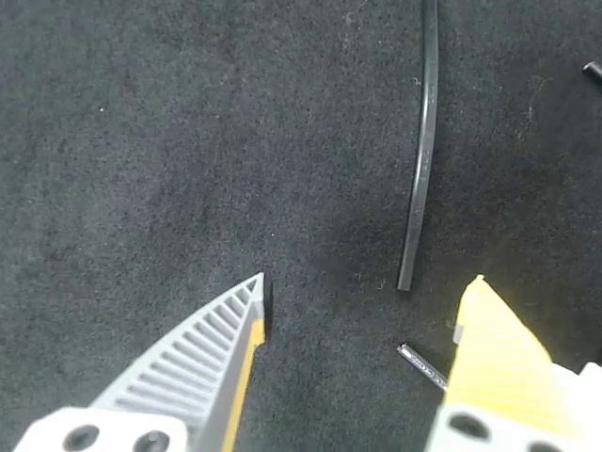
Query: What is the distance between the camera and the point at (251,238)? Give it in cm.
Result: Somewhere near 15.8 cm.
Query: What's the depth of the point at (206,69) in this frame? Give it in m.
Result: 0.151 m from the camera.
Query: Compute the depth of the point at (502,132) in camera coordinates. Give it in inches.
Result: 6.2 in from the camera.
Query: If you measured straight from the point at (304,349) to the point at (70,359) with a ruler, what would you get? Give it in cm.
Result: Close to 8.8 cm.
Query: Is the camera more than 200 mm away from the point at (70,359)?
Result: no
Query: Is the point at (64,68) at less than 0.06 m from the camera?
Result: no
